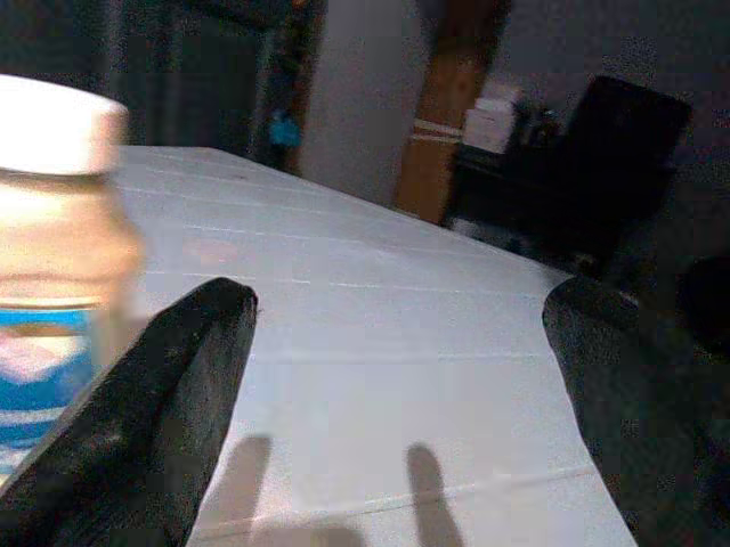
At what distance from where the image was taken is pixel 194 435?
7.0cm

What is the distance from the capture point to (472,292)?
42.8 centimetres

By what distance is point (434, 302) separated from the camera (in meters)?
0.382

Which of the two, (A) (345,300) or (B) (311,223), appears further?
(B) (311,223)

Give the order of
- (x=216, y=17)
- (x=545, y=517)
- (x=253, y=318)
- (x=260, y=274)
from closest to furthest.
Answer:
(x=253, y=318) → (x=545, y=517) → (x=260, y=274) → (x=216, y=17)

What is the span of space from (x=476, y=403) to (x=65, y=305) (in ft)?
0.681

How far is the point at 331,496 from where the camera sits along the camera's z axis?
0.180m

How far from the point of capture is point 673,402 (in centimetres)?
6.4

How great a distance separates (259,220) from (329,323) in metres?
0.222

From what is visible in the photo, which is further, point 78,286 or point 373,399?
point 373,399

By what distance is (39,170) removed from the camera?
0.105 meters

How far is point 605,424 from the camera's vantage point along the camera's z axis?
80 millimetres

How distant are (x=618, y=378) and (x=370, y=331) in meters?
0.238

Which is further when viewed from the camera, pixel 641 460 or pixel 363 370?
pixel 363 370

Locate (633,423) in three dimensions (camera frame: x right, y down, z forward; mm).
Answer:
(42, 24, 73)

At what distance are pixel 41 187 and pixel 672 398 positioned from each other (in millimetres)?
131

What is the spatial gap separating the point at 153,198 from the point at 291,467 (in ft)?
1.231

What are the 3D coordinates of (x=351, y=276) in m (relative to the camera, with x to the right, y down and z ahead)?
(-0.011, 0.005, 0.398)

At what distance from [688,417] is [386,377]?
20.8cm

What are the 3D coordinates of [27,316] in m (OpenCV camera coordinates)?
(-0.083, 0.011, 0.114)

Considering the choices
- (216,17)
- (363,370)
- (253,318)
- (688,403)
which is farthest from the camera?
(216,17)

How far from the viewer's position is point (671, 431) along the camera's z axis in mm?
65

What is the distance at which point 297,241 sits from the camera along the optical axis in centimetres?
45.5
